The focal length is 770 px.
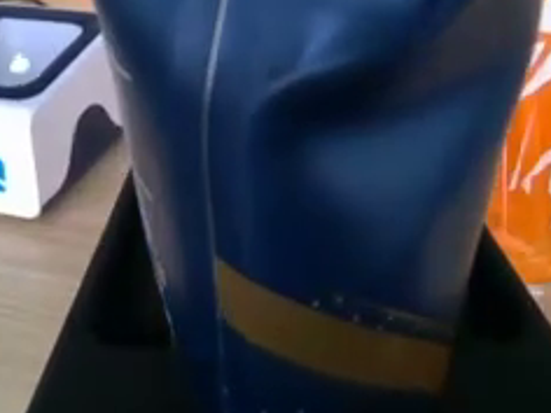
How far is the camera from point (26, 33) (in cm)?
39.5

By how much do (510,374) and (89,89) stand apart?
0.34m

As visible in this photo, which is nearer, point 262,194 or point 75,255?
point 262,194

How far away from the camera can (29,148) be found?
1.117 ft

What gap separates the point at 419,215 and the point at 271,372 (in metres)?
0.02

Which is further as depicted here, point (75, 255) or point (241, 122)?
point (75, 255)

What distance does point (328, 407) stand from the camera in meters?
0.07

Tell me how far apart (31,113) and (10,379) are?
11.8 cm

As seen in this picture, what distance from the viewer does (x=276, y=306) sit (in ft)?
0.20

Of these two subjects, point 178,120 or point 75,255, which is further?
point 75,255

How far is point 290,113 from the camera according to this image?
51 mm

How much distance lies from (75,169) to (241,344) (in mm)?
339

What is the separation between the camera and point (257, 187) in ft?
0.18

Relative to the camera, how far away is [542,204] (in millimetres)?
276

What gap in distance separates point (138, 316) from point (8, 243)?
284mm

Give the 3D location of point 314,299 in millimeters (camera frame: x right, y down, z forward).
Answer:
(3, 7, 61)

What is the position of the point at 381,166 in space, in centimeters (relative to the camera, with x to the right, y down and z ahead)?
(0.7, -0.3, 5.6)

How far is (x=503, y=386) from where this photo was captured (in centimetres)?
7.7

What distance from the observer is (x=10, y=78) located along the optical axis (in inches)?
14.20

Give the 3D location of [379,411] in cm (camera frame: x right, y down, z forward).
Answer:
(0.9, 1.7, 6.9)
